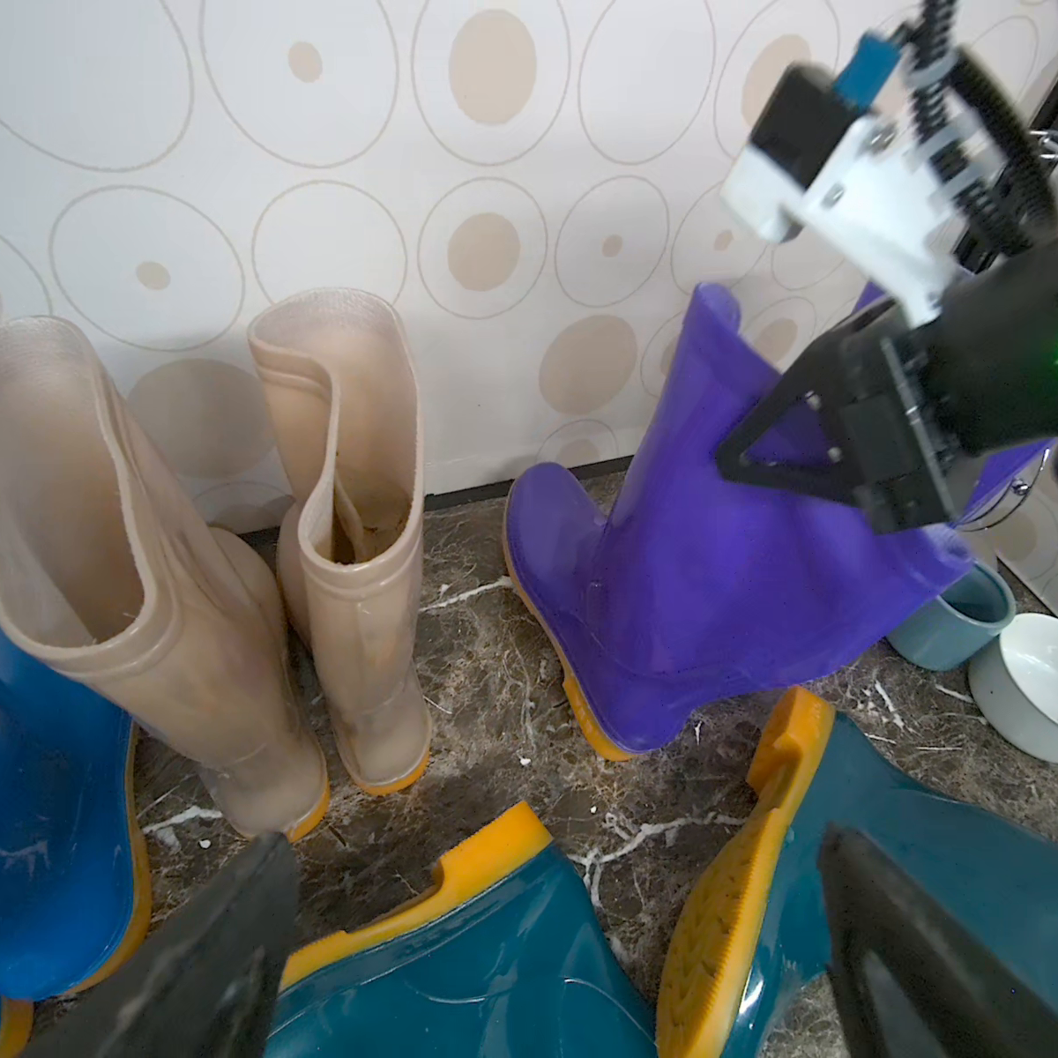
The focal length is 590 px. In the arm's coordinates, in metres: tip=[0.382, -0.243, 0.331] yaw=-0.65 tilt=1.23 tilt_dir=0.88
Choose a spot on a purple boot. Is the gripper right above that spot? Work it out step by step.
Purple boot: at (686, 587)
Going straight down, the gripper lands at: (477, 1050)
Error right in the image ≈ 0.087 m
Error up in the image ≈ 0.164 m
Image right, in the arm's axes = (cos(yaw), sin(yaw)) = (cos(-0.65), sin(-0.65)) = (0.796, -0.605)
Image up, in the arm's axes = (-sin(yaw), cos(yaw)) = (0.605, 0.796)
Move = error right × image right + error up × image up = 0.087 × (0.796, -0.605) + 0.164 × (0.605, 0.796) = (0.168, 0.078) m
New position = tip + move = (0.382, -0.243) + (0.168, 0.078) = (0.550, -0.165) m
Distance to move = √(0.168² + 0.078²) = 0.185 m
Lined up (within 0.02 m)? 0.185 ≥ 0.02, so no
